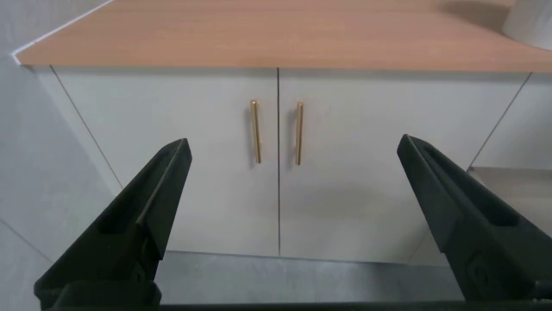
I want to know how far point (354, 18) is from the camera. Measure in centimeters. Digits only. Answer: 50.9
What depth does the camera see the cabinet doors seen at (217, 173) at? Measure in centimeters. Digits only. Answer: 58.8
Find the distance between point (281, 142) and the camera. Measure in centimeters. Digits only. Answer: 52.5
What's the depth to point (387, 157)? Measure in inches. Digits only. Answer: 21.5
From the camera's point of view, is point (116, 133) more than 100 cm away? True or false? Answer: False
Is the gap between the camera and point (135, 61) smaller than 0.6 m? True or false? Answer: True
